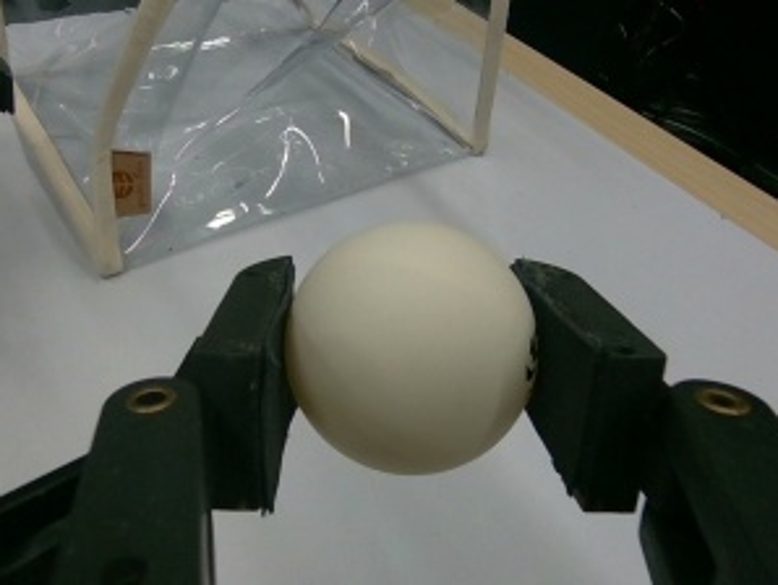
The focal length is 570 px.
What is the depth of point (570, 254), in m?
0.320
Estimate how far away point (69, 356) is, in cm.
23.7
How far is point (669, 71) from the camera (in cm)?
177.8
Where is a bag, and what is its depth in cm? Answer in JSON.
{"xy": [241, 87], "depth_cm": 40.1}
